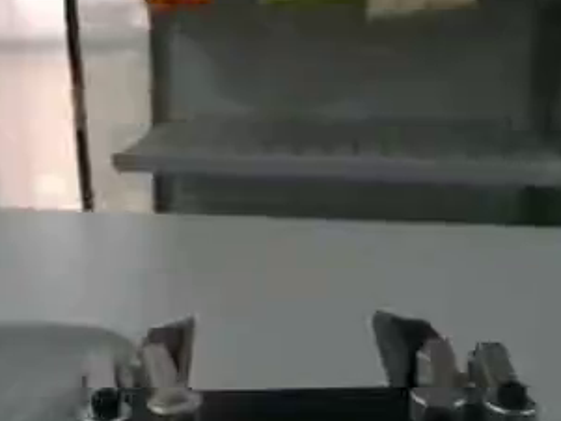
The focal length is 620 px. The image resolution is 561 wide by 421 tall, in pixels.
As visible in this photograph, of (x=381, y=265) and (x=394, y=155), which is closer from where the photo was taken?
(x=381, y=265)

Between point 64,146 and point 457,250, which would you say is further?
point 64,146

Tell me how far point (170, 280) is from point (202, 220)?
0.155m

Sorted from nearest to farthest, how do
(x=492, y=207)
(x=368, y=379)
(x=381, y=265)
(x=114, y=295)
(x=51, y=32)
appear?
(x=368, y=379), (x=114, y=295), (x=381, y=265), (x=492, y=207), (x=51, y=32)

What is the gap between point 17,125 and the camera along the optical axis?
74.19 inches

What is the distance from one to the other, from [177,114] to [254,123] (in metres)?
0.226

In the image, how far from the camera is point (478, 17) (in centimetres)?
141.3

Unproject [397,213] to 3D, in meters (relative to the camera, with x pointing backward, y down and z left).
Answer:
(-1.538, 0.007, -0.291)

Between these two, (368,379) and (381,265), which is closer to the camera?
(368,379)

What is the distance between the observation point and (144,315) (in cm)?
44.7

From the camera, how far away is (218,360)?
1.279 feet

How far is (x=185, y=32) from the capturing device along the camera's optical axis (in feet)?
4.925

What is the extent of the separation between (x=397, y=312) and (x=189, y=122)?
111.6 cm

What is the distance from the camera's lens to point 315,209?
1.561 m

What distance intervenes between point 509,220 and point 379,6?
693 mm

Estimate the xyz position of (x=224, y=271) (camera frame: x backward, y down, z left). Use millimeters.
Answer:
(-527, 51, 48)

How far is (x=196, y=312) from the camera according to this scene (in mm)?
454

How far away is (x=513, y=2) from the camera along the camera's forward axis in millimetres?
1394

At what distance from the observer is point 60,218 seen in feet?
2.130

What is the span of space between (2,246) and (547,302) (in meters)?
0.478

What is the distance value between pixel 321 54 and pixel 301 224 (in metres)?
0.924

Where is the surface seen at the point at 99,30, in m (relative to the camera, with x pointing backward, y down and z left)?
(-1.743, -0.511, 0.515)

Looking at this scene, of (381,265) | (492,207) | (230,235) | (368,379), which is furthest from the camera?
(492,207)
